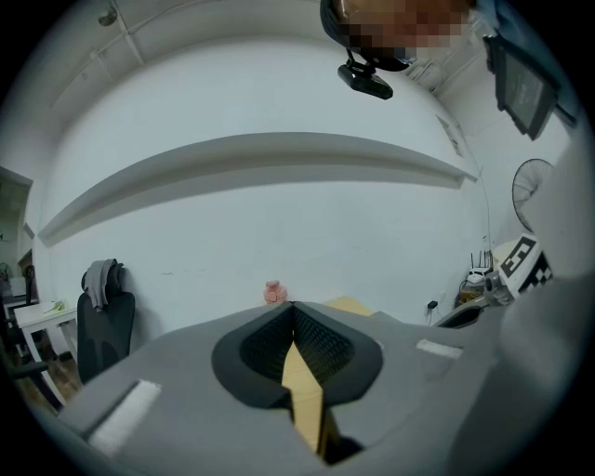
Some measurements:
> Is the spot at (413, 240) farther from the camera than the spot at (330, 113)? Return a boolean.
true
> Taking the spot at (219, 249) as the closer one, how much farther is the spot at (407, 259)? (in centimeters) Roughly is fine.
19 cm
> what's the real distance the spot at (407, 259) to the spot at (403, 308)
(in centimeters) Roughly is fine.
32 cm
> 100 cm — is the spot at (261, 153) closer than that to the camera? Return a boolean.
true
